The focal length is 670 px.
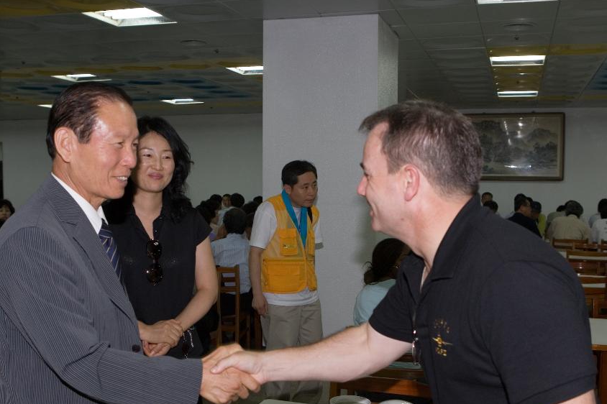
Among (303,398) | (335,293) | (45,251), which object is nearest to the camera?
(45,251)

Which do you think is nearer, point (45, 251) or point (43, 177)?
point (45, 251)

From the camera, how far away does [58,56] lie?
836 cm

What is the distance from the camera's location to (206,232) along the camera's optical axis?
2.76 m

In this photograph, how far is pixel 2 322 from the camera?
5.14 ft

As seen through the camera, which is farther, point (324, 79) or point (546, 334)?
point (324, 79)

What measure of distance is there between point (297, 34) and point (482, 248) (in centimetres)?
533

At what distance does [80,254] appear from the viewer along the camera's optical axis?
5.43 ft

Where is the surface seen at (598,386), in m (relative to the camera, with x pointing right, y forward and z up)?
(1.55, 3.49, -0.97)

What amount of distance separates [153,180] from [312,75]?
3.90 m

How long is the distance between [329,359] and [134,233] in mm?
1059

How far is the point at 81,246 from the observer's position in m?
1.67

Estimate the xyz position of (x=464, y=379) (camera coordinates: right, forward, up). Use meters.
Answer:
(0.32, 1.32, -0.35)

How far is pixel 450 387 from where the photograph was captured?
4.43 feet

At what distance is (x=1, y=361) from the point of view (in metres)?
1.57

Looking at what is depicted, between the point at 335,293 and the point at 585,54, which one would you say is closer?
the point at 335,293

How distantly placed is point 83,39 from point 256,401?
4.54 m

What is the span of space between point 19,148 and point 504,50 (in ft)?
41.7

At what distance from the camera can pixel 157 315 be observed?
8.41 ft

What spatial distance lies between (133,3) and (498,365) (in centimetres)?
546

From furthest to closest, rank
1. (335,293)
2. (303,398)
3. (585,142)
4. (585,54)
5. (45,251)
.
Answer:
(585,142)
(585,54)
(335,293)
(303,398)
(45,251)

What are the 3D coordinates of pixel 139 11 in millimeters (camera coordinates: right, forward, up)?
(-1546, 6423, 1792)

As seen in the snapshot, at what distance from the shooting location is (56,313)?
150 cm
